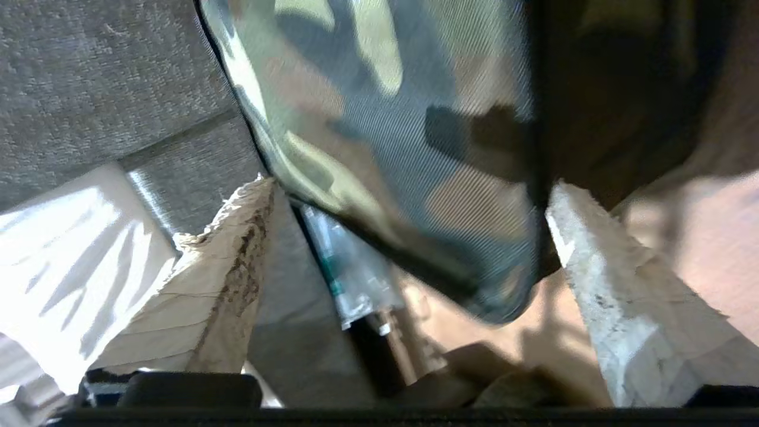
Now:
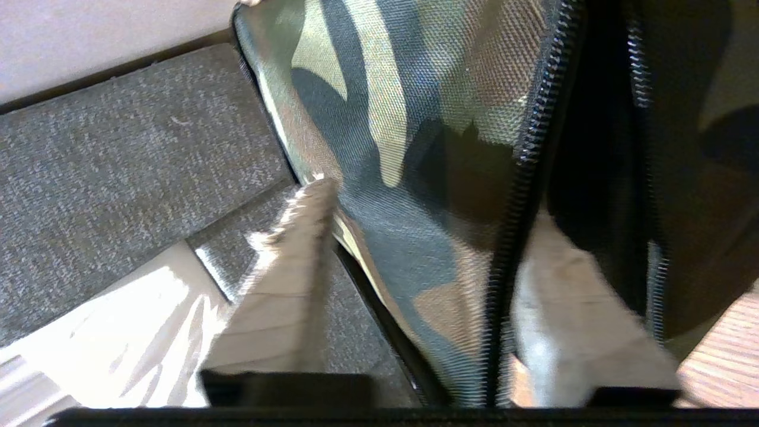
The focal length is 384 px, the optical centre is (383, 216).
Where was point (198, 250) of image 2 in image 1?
[132, 173]
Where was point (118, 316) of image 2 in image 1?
[39, 233]
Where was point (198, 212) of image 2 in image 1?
[133, 132]
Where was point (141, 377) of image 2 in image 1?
[61, 298]
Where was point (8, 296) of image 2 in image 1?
out of view
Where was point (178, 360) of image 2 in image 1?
[104, 284]
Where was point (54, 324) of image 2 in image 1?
out of view
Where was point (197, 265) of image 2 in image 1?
[129, 190]
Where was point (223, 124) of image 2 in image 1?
[165, 41]
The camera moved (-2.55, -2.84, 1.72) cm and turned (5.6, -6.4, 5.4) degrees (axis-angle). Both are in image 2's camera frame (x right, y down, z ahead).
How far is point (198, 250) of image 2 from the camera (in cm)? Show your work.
Match in image 1: (132, 173)
Lens distortion: small
With the camera's turn undone = (132, 173) rotated by (-5.6, 6.4, -5.4) degrees = (189, 232)
Shift in y = 232 - 250 = -18 px
Pixels from centre = 232 - 216 = 16 px
Depth = (focal length * move down - pixels from centre * move ahead) / shift = (384 * (-2.84) - 16 * 1.72) / (-18) = (-1090.56 - 27.52) / (-18) = -1118.08 / (-18) = 62.1 cm
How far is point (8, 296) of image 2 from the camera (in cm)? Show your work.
Match in image 1: out of view, so can't triangulate
Depth by eye: about 50.5 cm
